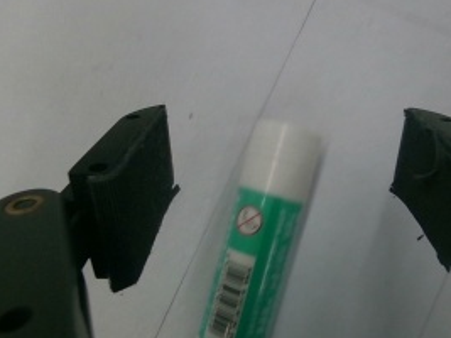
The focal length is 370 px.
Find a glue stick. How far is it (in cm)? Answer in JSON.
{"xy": [262, 252], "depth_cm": 13.1}
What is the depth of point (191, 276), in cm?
15.2
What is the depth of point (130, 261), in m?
0.08
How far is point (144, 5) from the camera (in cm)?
16.1
